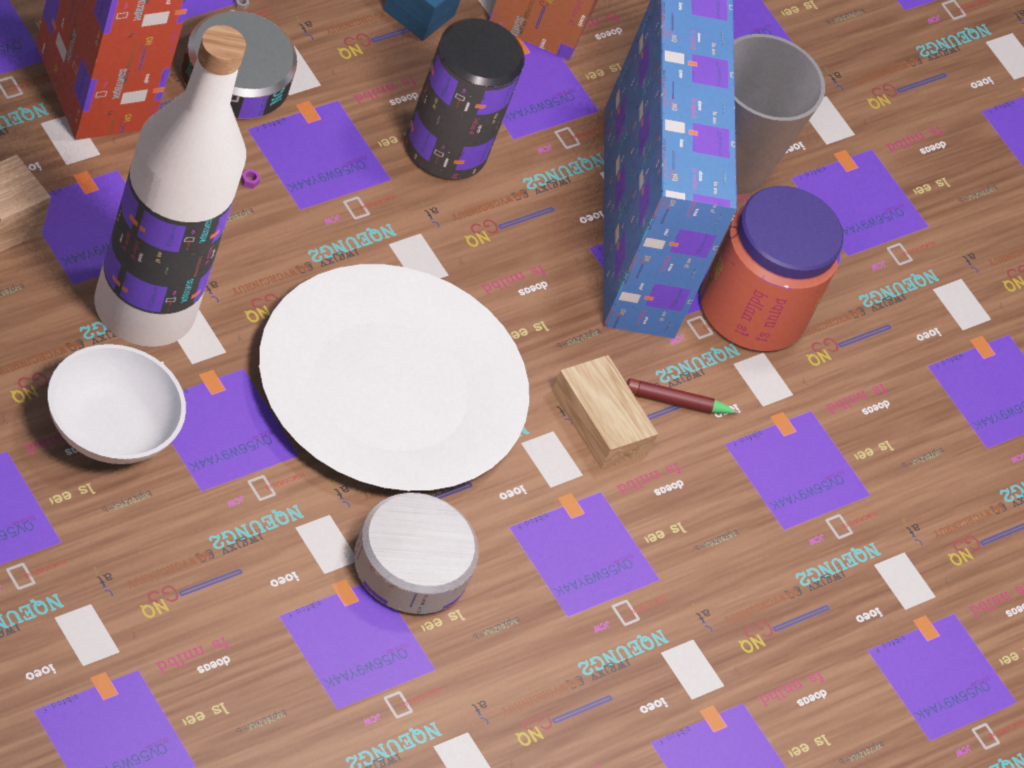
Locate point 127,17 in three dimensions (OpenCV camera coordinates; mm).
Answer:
(-279, -266, 2957)

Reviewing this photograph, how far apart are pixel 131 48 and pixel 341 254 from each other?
224mm

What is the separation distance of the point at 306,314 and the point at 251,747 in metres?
0.369

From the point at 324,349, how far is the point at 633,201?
10.21 inches

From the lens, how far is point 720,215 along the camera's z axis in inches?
117.07

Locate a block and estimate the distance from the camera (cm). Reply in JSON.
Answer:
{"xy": [604, 412], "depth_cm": 300.3}

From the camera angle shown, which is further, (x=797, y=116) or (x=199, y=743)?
(x=797, y=116)

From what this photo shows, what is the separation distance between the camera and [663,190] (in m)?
2.958

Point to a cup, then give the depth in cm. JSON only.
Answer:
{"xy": [770, 103], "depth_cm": 319.4}

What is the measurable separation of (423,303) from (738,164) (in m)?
0.292

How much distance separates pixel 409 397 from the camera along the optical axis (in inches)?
117.88

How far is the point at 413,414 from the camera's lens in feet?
9.797

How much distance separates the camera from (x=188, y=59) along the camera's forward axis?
310.0 cm

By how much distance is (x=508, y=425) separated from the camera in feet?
9.800

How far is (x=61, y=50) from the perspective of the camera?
10.019 ft

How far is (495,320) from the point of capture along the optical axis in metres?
3.038

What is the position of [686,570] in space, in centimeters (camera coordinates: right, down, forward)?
(12.7, 13.6, 297.1)
